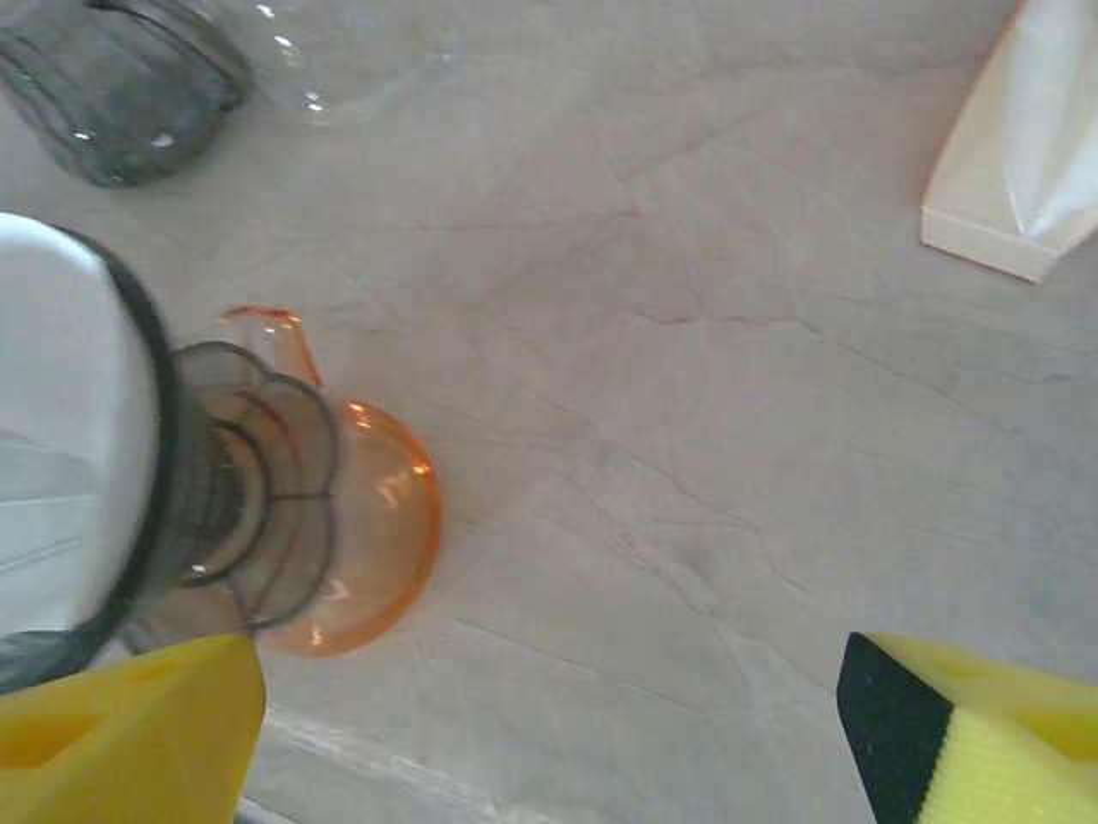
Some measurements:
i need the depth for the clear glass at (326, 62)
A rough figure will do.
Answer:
0.35 metres
